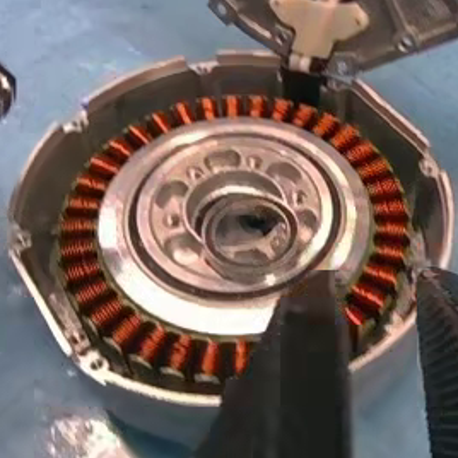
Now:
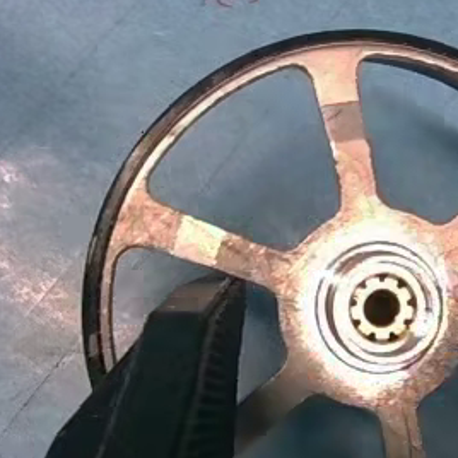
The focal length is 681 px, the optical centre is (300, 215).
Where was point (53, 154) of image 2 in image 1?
out of view
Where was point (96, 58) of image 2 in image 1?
out of view
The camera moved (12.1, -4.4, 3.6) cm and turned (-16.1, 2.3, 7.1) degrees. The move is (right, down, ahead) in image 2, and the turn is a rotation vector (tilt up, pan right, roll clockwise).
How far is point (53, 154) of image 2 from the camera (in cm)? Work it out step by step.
In image 1: out of view, so can't triangulate
Depth by eye ≈ 14.8 cm
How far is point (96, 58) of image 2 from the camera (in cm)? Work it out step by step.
In image 1: out of view, so can't triangulate
Depth by eye ≈ 15.6 cm
